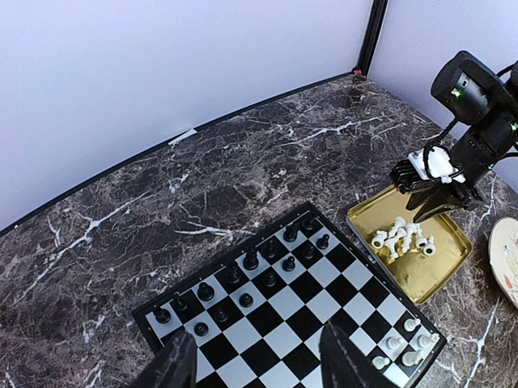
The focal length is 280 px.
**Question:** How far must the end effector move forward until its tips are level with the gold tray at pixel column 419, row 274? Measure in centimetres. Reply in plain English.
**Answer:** The forward offset of the gold tray at pixel column 419, row 274 from the gripper's fingertips along the approach axis is 20.1 cm.

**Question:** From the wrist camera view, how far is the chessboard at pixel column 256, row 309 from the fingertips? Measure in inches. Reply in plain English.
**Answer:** The gap between the jaw tips and the chessboard at pixel column 256, row 309 is about 8.5 in.

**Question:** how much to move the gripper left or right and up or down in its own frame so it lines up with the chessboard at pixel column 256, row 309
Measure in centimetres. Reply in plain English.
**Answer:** To line the gripper up with the chessboard at pixel column 256, row 309 in its own frame, it should move 0.1 cm to the right and 15.1 cm down.

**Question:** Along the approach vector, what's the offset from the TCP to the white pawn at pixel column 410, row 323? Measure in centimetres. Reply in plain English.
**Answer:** Along where the gripper points, the separation between its tips and the white pawn at pixel column 410, row 323 is 12.6 cm.

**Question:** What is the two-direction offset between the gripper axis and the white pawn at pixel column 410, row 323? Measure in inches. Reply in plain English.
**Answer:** To line the gripper up with the white pawn at pixel column 410, row 323 in its own frame, it should move 7.5 in to the right and 6.6 in down.

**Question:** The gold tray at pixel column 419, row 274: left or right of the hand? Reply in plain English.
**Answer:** In the photo, the gold tray at pixel column 419, row 274 is found to the right of the gripper.

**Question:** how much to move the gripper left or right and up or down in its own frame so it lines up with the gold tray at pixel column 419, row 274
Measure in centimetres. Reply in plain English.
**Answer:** The alignment correction needed for the gold tray at pixel column 419, row 274 in the gripper frame is 23.6 cm to the right and 15.4 cm down.

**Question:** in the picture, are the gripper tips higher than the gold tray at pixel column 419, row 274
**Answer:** No.

